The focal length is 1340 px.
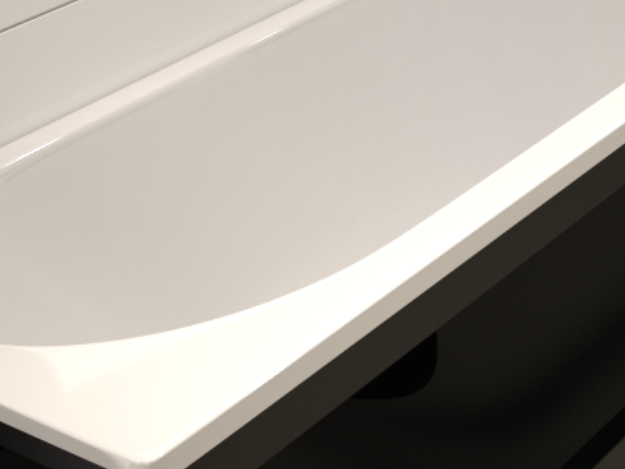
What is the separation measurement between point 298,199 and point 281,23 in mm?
326

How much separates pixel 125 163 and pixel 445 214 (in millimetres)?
863

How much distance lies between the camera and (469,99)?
9.16 feet

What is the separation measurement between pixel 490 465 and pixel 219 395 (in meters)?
0.62

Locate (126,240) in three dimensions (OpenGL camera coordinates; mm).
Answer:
(-305, -9, -2292)

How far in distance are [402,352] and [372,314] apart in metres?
0.09

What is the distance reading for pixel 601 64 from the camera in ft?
9.85

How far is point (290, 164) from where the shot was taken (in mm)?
2502

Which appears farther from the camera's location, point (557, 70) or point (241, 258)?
point (557, 70)

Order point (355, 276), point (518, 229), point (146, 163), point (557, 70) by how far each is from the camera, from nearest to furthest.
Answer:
point (355, 276) → point (518, 229) → point (146, 163) → point (557, 70)

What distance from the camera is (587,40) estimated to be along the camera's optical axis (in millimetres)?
2981

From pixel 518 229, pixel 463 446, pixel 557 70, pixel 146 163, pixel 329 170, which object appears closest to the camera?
pixel 518 229

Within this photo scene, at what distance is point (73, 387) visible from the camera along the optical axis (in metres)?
1.43

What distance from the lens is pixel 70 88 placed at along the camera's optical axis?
2312 millimetres

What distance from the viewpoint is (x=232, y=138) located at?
7.94 ft

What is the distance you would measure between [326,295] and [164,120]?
37.2 inches

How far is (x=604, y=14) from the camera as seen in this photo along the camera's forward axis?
2978mm

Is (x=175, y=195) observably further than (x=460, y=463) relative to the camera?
Yes

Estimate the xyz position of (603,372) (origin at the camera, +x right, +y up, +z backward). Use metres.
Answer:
(0.42, -0.20, -1.94)

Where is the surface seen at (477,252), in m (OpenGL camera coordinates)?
(0.19, -0.02, -1.55)

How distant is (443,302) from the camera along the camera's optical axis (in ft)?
4.99

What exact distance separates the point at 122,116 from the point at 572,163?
36.3 inches

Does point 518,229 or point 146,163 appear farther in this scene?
point 146,163
